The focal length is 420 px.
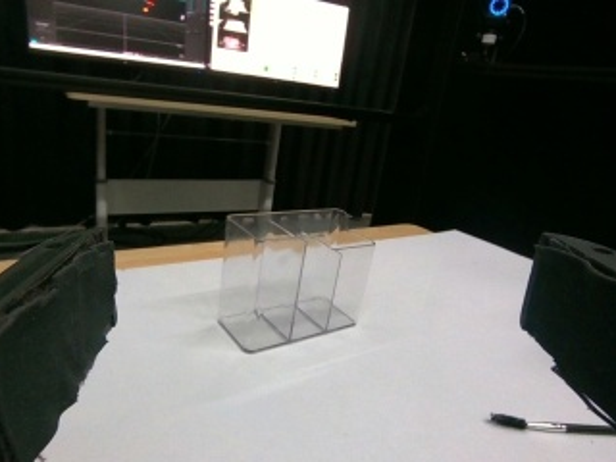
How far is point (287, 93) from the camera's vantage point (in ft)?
6.612

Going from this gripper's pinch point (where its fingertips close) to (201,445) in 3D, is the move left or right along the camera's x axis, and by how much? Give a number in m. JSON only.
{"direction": "left", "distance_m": 0.066}

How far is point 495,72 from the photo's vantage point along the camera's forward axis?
1398 mm

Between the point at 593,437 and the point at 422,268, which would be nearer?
the point at 593,437

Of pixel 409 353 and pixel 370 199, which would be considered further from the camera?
pixel 370 199

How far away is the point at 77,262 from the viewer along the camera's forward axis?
69 mm

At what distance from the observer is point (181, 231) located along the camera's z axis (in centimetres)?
224.3

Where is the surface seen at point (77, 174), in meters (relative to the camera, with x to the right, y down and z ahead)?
(-1.139, -0.281, 1.989)

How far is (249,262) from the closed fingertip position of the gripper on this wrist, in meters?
0.216

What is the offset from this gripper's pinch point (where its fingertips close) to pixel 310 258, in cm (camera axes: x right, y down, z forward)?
(0.0, 1.5, 23.1)

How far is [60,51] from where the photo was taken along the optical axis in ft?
4.431

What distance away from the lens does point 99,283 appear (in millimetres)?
76

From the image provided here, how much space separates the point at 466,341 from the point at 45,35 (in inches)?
61.20

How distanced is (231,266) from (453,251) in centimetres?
44.6

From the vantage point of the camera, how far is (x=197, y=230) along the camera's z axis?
2.320 m

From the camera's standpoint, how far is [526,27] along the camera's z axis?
139.8 centimetres

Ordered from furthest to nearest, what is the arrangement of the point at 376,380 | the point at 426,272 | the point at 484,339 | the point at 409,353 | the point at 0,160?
the point at 0,160
the point at 426,272
the point at 484,339
the point at 409,353
the point at 376,380

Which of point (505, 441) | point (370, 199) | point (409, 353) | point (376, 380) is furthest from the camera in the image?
point (370, 199)

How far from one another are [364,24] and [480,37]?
1.060 m

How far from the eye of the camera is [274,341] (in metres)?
0.353

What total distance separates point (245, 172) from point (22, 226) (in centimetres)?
114.0

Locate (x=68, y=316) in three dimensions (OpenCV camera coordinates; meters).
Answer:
(-0.039, 0.014, 0.066)

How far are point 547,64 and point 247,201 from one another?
1268 millimetres

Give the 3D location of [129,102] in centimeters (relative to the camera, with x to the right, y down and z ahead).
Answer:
(-50.4, -36.2, 114.8)

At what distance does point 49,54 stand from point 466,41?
4.722ft

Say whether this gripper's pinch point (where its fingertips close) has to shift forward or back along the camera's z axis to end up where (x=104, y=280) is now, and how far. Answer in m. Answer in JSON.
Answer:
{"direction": "back", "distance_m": 0.036}
